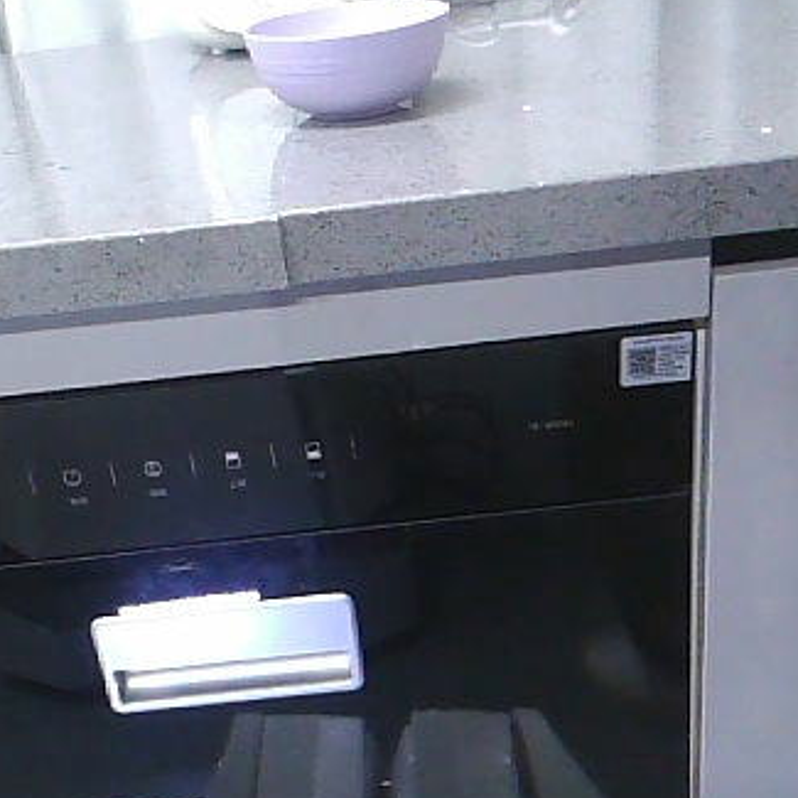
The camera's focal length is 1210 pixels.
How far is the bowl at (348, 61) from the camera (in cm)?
76.8
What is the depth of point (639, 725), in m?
0.804
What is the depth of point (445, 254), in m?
0.636
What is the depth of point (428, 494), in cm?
71.9
